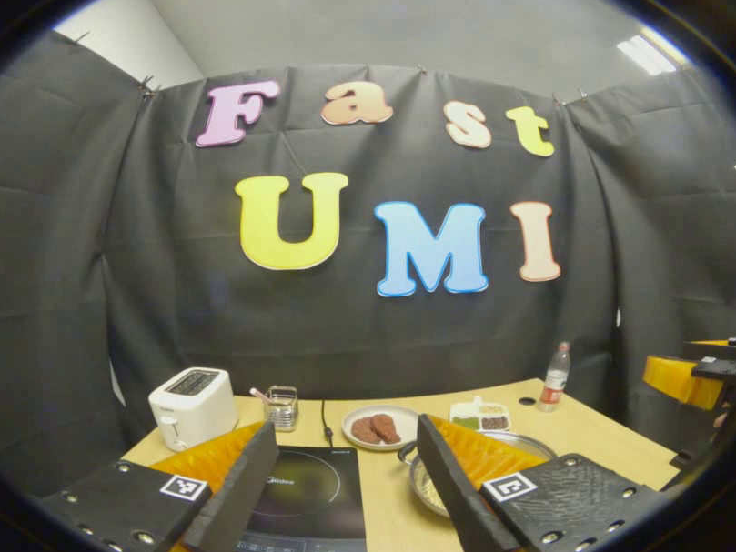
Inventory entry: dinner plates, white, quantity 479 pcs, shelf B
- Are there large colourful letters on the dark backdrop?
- Yes, large colourful letters are fixed to the dark backdrop.
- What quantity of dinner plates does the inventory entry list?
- 479 pcs
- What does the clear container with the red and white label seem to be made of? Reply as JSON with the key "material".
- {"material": "plastic"}
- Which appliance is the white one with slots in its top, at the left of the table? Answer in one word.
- Toaster
- Are the camera and the bottle at [555, 378] less than 100 centimetres apart? (Y/N)
- Y
